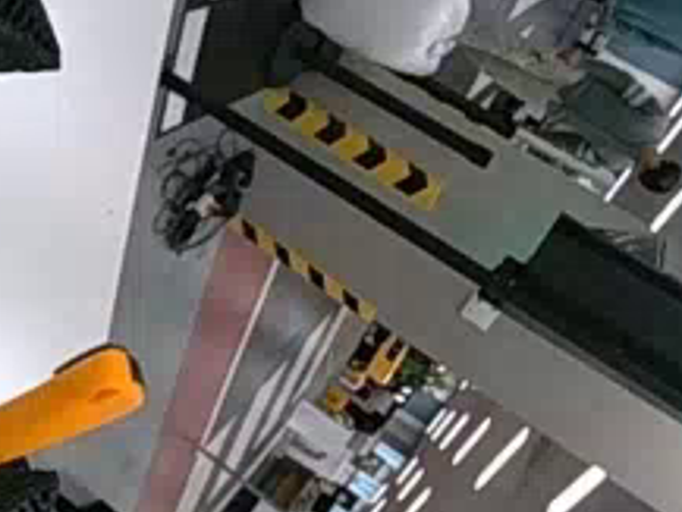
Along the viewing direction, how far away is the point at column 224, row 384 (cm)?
486.9 cm
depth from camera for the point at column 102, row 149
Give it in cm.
58.4 cm
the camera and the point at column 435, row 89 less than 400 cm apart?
yes
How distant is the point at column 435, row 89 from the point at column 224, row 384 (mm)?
2880 mm
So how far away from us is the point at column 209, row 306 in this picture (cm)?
366.0 cm
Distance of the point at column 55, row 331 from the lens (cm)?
69.4 cm
